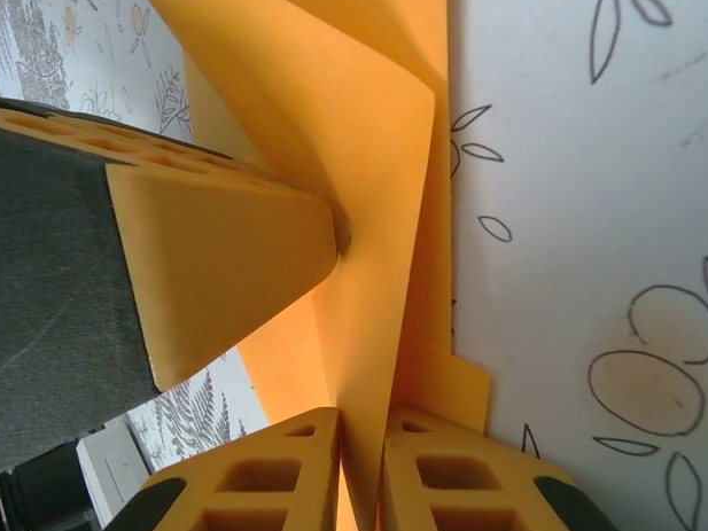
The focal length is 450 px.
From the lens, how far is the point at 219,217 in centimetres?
6.9

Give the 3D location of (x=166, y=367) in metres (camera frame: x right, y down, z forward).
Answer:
(-0.028, 0.016, 0.069)

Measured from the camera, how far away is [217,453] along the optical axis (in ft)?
0.236

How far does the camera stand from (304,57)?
0.080m

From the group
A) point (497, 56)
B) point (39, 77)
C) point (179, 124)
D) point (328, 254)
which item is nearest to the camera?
point (497, 56)

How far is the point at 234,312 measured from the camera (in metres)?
0.074

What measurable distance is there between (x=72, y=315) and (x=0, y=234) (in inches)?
0.56

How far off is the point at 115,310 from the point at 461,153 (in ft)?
0.184

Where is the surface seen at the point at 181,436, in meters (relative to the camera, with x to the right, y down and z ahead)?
(-0.084, 0.083, 0.220)

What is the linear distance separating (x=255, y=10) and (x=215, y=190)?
4.0 cm

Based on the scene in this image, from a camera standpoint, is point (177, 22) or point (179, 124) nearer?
point (177, 22)

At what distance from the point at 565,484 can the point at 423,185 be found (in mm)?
48

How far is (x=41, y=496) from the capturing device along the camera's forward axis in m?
0.367

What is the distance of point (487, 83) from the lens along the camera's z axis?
0.063 metres

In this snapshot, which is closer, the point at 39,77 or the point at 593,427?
the point at 593,427

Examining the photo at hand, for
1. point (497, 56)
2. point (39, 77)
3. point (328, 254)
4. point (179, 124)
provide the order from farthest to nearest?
point (39, 77), point (179, 124), point (328, 254), point (497, 56)

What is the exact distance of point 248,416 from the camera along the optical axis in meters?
0.152

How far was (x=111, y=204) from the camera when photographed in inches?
2.43

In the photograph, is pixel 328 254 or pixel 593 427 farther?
pixel 328 254

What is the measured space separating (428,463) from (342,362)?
0.029m

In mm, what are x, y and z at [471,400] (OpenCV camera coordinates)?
(20, 23, 77)

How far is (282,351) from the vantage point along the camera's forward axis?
118mm

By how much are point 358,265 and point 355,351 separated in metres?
0.017
